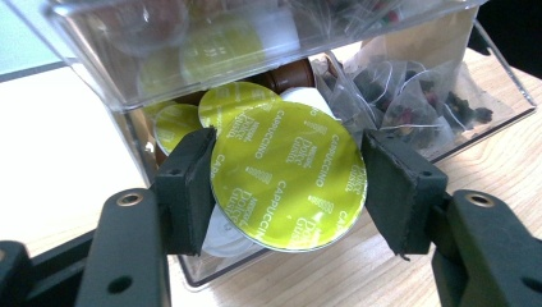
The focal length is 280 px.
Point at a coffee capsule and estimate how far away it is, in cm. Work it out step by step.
Location: (290, 174)
Edge pixels: (212, 177), (364, 177)
Span in the image = 364 - 212 = 152 px
Physical span ≈ 4.6 cm
Depth = focal length × physical span / span in the image = 280 × 4.6 / 152 = 8.5 cm
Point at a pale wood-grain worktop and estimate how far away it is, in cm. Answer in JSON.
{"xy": [56, 146], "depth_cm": 28.9}
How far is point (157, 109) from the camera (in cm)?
17.5
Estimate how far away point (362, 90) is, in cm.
22.3
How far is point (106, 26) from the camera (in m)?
0.097
